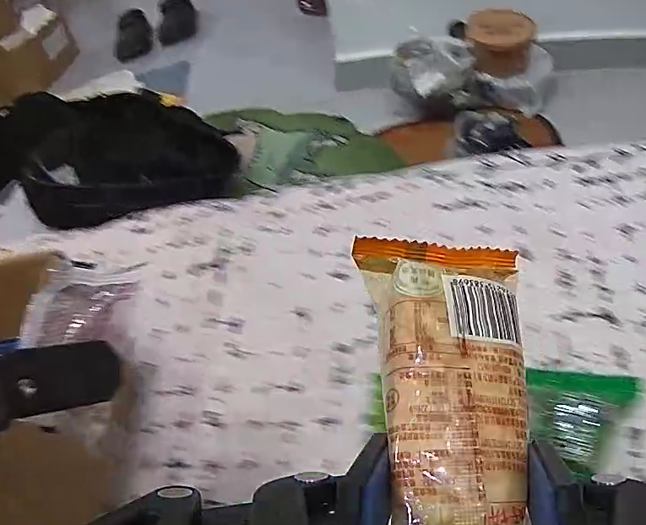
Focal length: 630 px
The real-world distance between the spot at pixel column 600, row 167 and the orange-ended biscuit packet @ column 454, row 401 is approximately 0.275 meters.
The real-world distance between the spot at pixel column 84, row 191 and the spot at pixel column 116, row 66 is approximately 0.944 meters.
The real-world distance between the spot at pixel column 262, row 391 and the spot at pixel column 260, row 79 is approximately 1.283 meters.
